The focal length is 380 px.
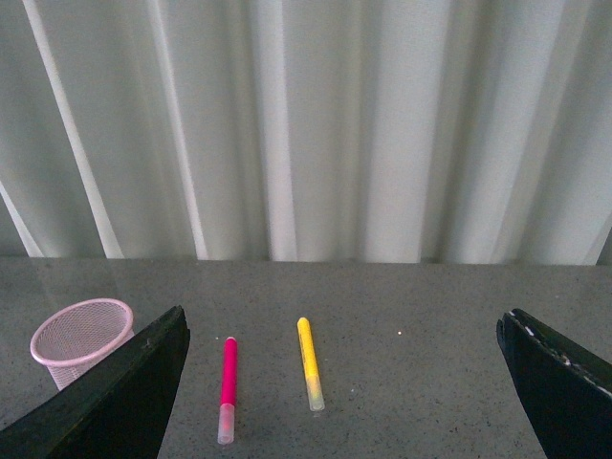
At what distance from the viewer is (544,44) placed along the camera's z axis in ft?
1.525

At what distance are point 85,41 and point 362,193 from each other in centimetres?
44.6

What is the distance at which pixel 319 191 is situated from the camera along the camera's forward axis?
0.605m

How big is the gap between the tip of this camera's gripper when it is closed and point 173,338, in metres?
0.041

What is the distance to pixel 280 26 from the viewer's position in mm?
458

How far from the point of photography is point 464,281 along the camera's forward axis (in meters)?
0.599

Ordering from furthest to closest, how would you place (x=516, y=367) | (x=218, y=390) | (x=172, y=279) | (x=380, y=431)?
(x=172, y=279) > (x=218, y=390) > (x=380, y=431) > (x=516, y=367)

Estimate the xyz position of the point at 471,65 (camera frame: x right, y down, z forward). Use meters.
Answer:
(0.229, -0.234, 0.523)

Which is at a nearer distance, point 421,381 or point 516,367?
point 516,367

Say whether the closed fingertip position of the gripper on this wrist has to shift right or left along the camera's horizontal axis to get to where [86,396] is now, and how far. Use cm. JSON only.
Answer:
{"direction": "left", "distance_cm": 4.7}

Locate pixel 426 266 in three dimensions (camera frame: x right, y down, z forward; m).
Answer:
(0.201, 0.054, 0.639)

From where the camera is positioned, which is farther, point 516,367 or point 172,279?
point 172,279

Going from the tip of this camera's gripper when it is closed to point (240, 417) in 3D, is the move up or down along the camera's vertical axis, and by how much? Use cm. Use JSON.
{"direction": "down", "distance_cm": 17.0}

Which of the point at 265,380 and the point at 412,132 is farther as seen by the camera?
the point at 412,132

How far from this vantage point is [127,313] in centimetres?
37.0

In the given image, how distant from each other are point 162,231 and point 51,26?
1.124 feet

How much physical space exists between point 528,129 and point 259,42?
1.253ft

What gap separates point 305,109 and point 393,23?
0.499 feet

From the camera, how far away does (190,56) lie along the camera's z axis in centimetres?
49.6

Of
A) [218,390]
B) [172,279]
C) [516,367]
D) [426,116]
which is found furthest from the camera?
[172,279]

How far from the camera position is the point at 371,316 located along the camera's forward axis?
1.739ft

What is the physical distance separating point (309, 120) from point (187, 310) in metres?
0.322

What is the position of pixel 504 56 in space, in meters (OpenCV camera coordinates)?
(0.258, -0.232, 0.493)

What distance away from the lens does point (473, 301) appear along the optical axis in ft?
1.823

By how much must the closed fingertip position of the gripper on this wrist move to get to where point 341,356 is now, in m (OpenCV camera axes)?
(0.036, 0.128, 0.367)

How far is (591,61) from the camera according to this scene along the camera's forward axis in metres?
0.514

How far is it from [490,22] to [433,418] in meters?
0.487
